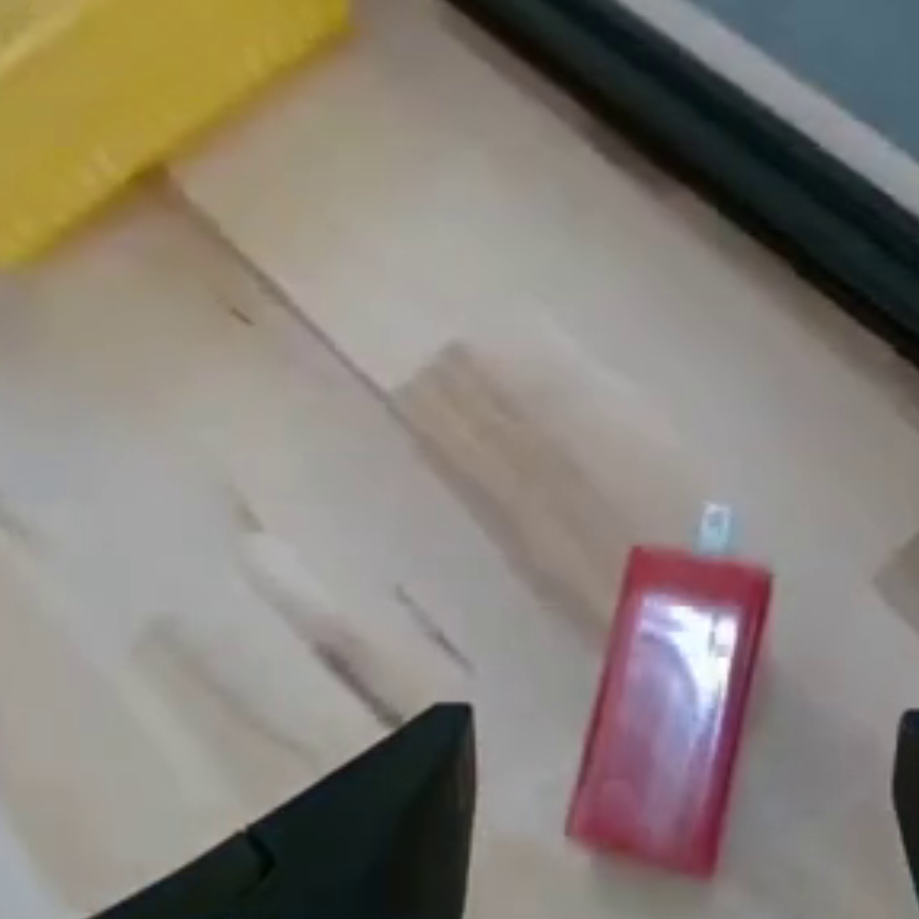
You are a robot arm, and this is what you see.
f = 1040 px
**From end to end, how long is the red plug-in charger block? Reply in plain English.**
In real life, the red plug-in charger block is about 5.6 cm long.

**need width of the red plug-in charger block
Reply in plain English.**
The red plug-in charger block is approximately 2.6 cm in width.

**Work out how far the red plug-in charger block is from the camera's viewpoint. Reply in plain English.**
The camera depth at the red plug-in charger block is 19.2 cm.

